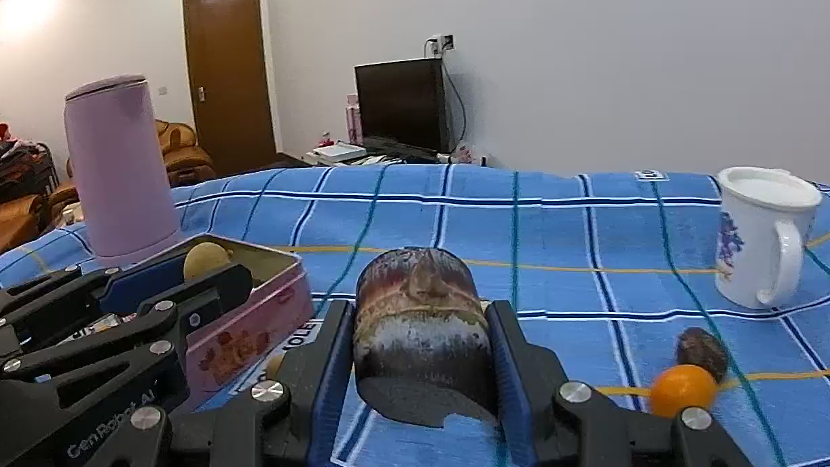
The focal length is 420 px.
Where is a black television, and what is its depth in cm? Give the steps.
Position in the image: (403, 96)
Endpoints: (397, 61), (407, 145)
Span in the image = sqrt((407 - 397)**2 + (145 - 61)**2) = 85 px
Actual span ~ 43.0 cm
Depth = focal length * actual span / span in the image = 420 * 43.0 / 85 = 212.5 cm
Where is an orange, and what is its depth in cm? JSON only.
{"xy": [682, 387], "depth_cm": 16.8}
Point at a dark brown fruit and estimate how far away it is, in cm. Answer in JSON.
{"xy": [697, 347], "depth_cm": 19.6}
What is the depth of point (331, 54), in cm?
290.8
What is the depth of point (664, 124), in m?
1.138
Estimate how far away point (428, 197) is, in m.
0.450
